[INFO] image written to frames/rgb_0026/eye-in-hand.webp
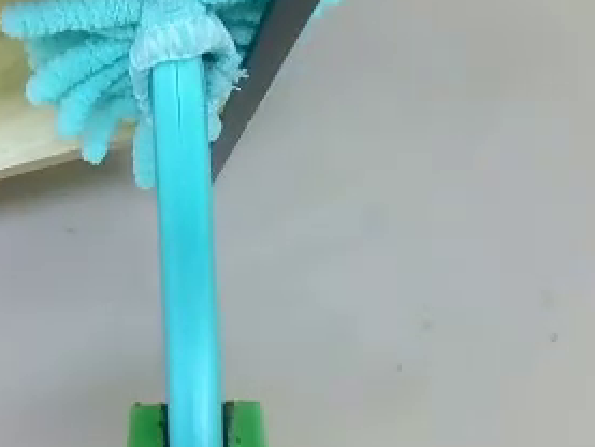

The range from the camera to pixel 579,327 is 41.4 cm.
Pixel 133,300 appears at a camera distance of 38.6 cm.
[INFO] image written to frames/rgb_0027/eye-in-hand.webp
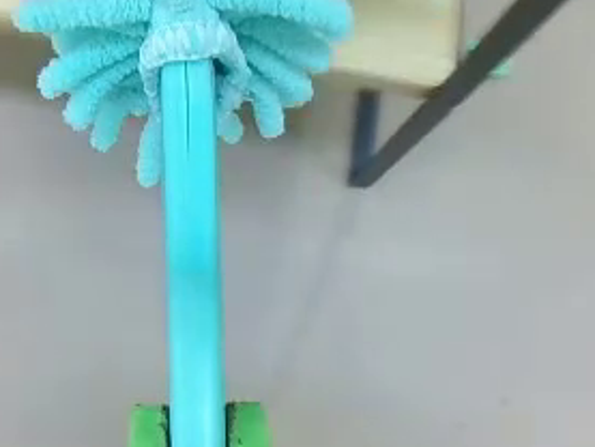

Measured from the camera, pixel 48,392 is 39.3 cm away.
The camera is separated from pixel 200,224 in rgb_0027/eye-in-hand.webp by 12.8 cm.
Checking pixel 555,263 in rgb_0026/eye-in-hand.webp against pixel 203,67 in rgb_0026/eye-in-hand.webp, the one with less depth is pixel 203,67 in rgb_0026/eye-in-hand.webp.
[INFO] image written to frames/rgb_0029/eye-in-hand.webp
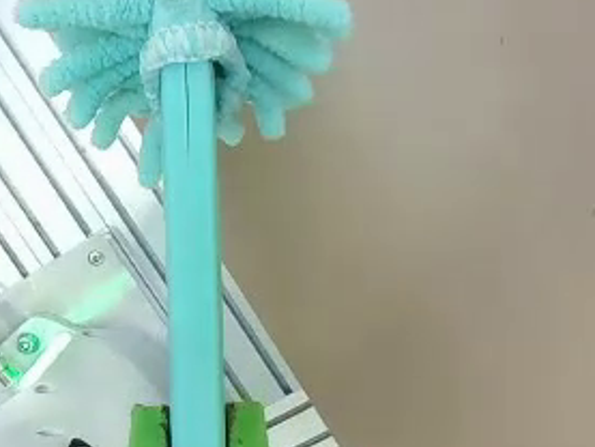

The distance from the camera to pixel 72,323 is 55.0 cm.
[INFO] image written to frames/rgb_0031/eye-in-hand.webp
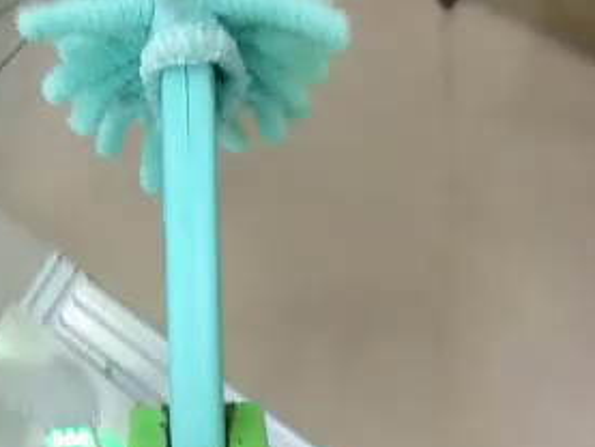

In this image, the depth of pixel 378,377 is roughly 64.2 cm.
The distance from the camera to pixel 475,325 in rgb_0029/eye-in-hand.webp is 41.0 cm.
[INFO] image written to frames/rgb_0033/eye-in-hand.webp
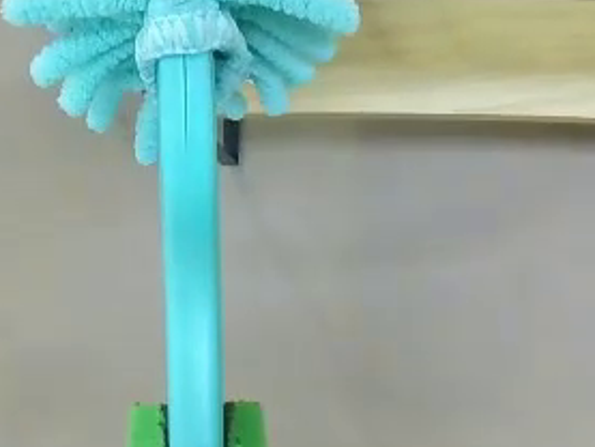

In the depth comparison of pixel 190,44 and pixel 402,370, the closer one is pixel 190,44.
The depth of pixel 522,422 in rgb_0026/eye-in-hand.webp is 40.5 cm.
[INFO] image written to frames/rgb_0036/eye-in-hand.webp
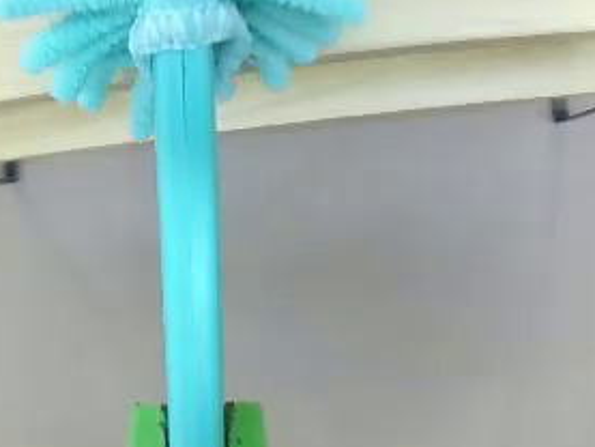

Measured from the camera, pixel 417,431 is 53.6 cm away.
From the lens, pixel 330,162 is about 53.5 cm away.
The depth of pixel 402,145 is 52.8 cm.
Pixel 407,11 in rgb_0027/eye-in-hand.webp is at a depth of 26.3 cm.
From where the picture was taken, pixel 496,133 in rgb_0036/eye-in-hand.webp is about 52.0 cm away.
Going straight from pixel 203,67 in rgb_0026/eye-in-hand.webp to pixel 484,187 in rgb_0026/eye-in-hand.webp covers 30.7 cm.
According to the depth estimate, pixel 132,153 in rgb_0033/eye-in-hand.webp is 56.3 cm from the camera.
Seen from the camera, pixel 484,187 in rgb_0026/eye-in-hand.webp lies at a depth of 41.6 cm.
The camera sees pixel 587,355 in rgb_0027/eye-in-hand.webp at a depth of 40.7 cm.
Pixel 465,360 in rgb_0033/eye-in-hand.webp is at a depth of 52.2 cm.
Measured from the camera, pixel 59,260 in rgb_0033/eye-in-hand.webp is 56.7 cm away.
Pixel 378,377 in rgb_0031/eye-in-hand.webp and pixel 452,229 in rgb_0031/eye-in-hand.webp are 13.7 cm apart.
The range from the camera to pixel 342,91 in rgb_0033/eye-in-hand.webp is 38.9 cm.
